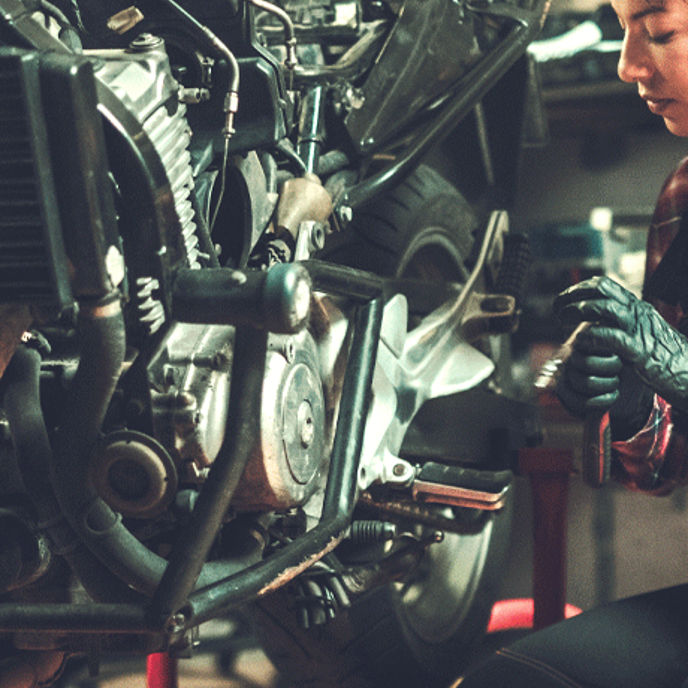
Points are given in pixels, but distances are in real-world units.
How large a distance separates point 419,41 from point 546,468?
0.68 meters

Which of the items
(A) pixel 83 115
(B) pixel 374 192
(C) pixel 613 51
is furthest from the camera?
(C) pixel 613 51

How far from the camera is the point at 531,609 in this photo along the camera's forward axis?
2.51 m

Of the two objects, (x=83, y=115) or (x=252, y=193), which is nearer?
(x=83, y=115)

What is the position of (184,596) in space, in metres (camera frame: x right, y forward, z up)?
(-0.15, 1.38, -0.24)

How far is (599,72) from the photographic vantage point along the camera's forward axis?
277 cm

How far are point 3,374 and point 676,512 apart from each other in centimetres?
178

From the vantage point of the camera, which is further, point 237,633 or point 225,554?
point 237,633

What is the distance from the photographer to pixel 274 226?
1577mm

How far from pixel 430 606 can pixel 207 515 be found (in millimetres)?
899

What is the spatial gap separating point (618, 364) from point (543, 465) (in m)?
0.66

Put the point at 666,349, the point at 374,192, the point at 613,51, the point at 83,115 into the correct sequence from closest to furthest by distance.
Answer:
the point at 83,115 < the point at 666,349 < the point at 374,192 < the point at 613,51

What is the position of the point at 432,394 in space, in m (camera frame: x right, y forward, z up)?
(0.12, 1.91, -0.07)

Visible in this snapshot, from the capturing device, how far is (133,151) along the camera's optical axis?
1325mm

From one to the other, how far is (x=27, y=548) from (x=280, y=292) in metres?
0.37

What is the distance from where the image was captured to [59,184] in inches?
50.2

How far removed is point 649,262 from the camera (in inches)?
76.0

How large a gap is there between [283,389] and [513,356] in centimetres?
111

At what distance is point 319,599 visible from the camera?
1.77m

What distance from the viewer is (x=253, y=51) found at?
1.59 metres

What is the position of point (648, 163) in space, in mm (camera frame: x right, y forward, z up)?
(657, 3036, 389)

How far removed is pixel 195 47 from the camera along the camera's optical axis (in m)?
1.56
